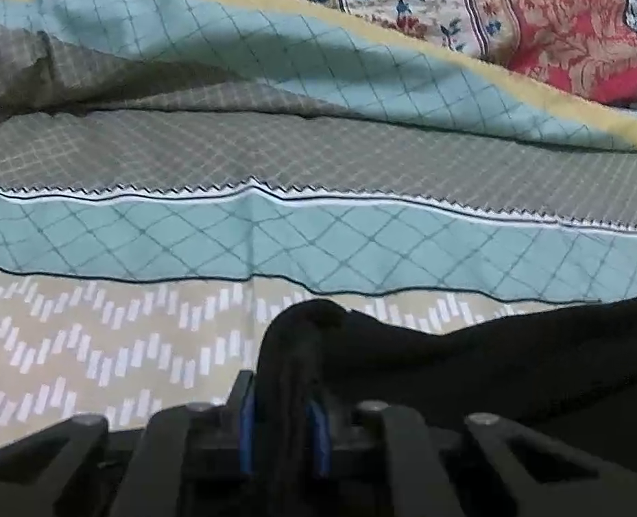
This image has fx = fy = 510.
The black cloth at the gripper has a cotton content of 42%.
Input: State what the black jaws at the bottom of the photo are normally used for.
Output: They are normally used for gripping and holding objects.
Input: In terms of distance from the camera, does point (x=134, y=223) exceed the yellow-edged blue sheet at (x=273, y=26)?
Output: No
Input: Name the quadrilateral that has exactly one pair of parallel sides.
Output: A quadrilateral with exactly one pair of parallel sides is called a trapezoid, or a trapezium in British English.
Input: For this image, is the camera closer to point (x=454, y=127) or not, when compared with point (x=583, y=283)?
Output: No
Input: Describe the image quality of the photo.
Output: The photo is a little soft and grainy, but the fabric patterns can still be made out.
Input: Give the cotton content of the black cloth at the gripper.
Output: The black cloth has a cotton content of 42%.
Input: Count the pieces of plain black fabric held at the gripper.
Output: There is one piece of plain black fabric at the gripper.
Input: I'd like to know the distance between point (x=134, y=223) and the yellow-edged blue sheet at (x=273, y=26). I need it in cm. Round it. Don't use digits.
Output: Twenty centimetres
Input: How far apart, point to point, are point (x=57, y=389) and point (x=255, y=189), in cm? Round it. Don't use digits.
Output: Eighteen centimetres
